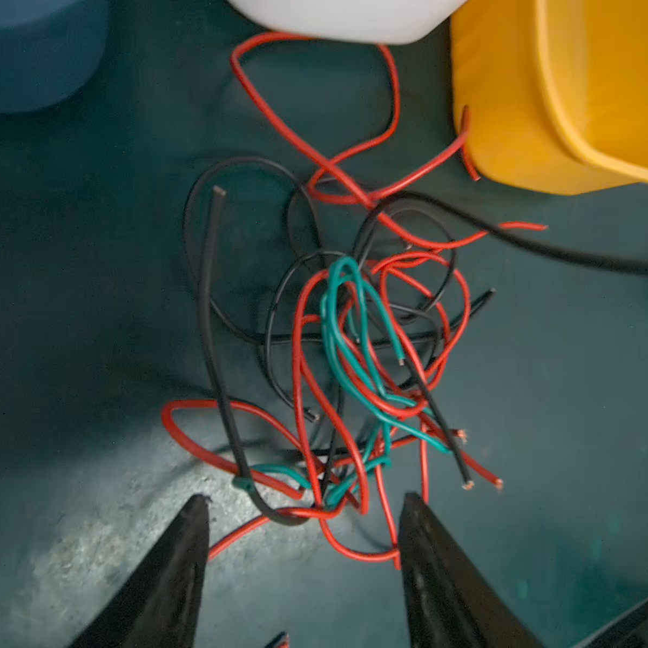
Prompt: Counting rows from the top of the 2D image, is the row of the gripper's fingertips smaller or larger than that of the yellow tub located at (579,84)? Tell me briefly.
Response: The row number is larger for the gripper's fingertips.

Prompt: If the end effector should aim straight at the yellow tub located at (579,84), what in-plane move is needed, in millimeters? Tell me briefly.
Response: Roughly 223 mm to the right and 110 mm up.

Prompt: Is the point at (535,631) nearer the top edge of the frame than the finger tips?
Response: No.

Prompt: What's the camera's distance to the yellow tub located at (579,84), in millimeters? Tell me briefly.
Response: Roughly 283 mm from the viewpoint.

